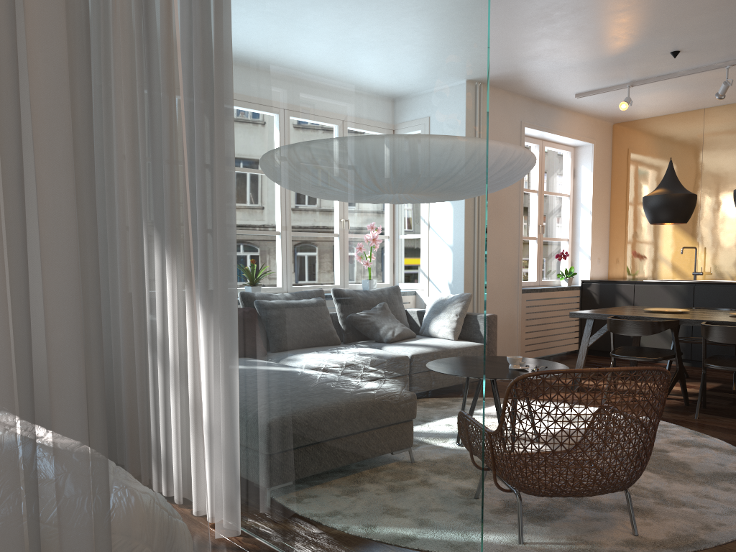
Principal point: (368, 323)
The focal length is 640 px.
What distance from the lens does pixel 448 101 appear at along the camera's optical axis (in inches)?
66.3

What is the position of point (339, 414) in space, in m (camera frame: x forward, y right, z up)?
(2.11, -0.09, -0.30)

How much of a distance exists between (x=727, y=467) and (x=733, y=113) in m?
5.03

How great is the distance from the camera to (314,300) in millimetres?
2169

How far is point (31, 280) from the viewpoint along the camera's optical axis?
97 cm

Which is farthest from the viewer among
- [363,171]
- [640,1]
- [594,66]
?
[594,66]

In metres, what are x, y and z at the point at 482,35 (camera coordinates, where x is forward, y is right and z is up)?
(1.59, 0.29, 0.72)

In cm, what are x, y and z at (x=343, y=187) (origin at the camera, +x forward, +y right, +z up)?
(202, -8, 43)

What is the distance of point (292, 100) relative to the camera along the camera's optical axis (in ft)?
7.17

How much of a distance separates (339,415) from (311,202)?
28.3 inches

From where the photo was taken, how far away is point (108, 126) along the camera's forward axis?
1016mm

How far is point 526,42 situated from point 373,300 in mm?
3829

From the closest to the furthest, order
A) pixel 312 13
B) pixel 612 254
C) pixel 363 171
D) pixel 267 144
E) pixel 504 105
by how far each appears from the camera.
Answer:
pixel 363 171 < pixel 312 13 < pixel 267 144 < pixel 504 105 < pixel 612 254

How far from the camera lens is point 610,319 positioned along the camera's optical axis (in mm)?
4828

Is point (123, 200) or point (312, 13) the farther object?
point (312, 13)

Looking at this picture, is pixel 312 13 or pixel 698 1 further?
pixel 698 1

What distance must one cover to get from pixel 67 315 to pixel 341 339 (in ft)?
3.95

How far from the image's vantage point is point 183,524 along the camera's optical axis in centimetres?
113

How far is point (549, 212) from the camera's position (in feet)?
173

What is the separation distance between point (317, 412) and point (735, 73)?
18.4ft

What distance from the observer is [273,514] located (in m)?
2.45

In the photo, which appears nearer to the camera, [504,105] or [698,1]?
[698,1]

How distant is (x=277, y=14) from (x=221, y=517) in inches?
72.5
